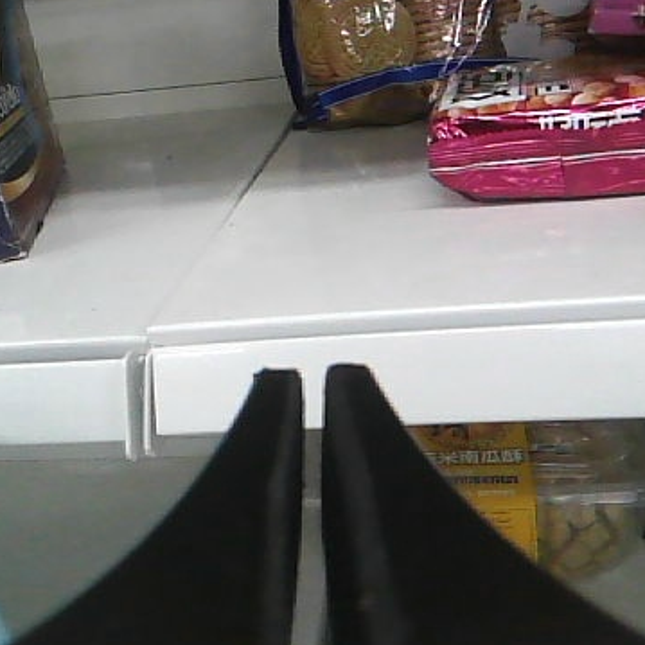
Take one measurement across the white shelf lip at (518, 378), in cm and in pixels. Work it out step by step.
True size ≈ 2.7 cm
Endpoints: (516, 328), (521, 419)
Apparent size = √((521 - 516)² + (419 - 328)²) = 91 px
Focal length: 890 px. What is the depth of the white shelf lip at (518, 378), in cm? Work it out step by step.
Depth = focal length × true size / apparent size = 890 × 2.7 / 91 = 26.4 cm
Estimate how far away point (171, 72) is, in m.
0.638
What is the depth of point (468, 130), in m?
0.346
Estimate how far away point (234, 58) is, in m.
0.626
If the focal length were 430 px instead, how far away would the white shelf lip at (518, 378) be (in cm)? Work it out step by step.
Depth = focal length × true size / apparent size = 430 × 2.7 / 91 = 12.8 cm
